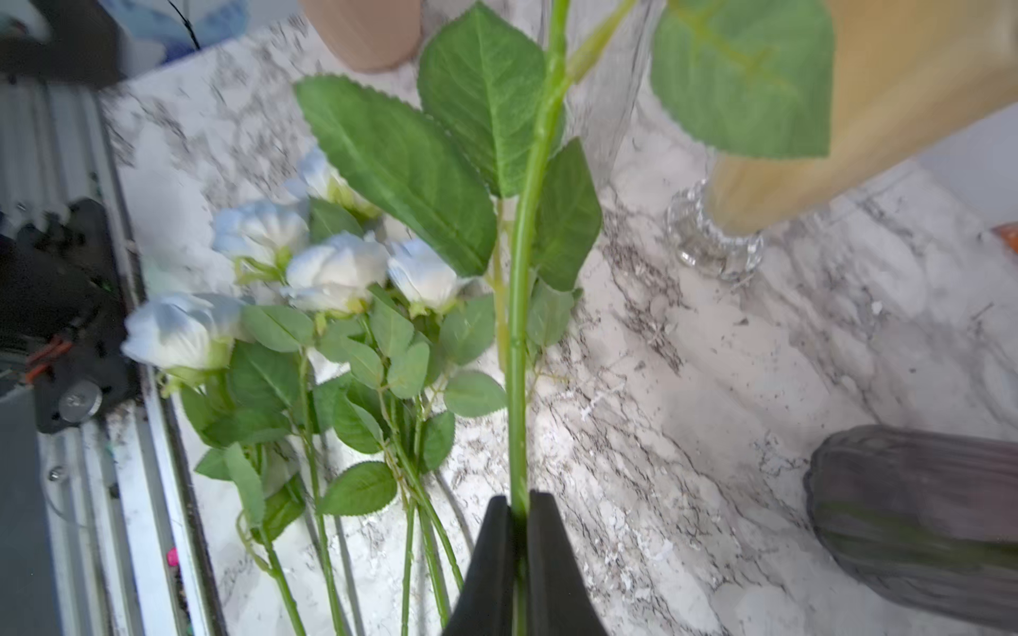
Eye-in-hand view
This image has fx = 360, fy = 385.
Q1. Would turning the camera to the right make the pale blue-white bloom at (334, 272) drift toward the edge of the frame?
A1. yes

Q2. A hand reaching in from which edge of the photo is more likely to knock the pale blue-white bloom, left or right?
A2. left

